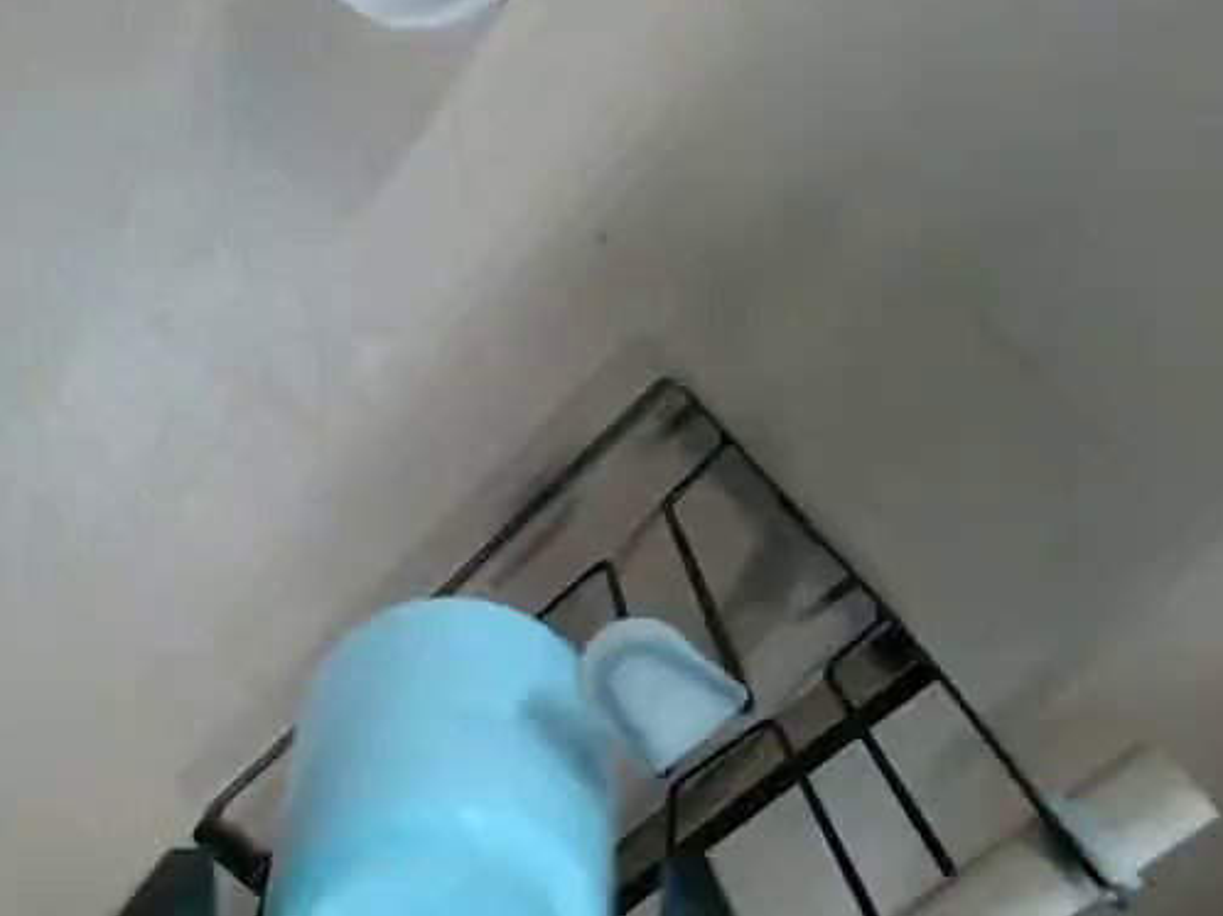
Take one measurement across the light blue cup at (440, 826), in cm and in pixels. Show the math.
True size ≈ 6.5 cm
Edges: (291, 754), (611, 909)
Apparent size = √((611 − 291)² + (909 − 754)²) = 356 px
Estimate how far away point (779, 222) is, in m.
0.278
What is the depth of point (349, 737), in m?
0.167
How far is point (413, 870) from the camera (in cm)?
14.6
